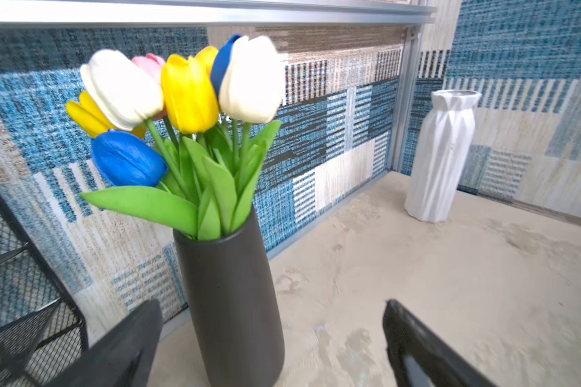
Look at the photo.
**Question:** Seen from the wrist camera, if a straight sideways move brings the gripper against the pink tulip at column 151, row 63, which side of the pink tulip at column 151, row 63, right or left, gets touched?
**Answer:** right

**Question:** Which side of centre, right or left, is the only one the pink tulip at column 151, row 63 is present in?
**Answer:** left

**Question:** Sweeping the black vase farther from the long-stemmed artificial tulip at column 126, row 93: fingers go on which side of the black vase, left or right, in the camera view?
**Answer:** left

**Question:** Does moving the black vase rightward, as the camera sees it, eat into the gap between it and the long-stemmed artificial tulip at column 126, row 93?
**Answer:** no

